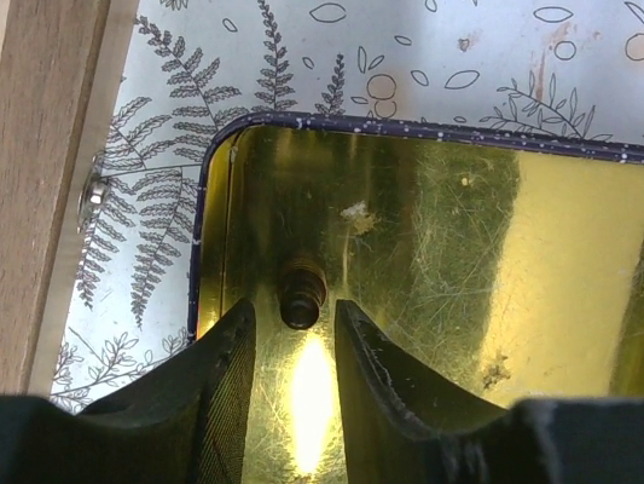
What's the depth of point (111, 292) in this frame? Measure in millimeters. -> 174 mm
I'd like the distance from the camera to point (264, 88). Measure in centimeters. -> 16.0 cm
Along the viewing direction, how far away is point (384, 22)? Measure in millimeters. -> 157 mm
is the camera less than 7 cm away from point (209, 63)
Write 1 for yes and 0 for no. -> 0
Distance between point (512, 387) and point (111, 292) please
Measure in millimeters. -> 141 mm
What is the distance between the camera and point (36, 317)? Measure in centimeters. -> 15.0 cm
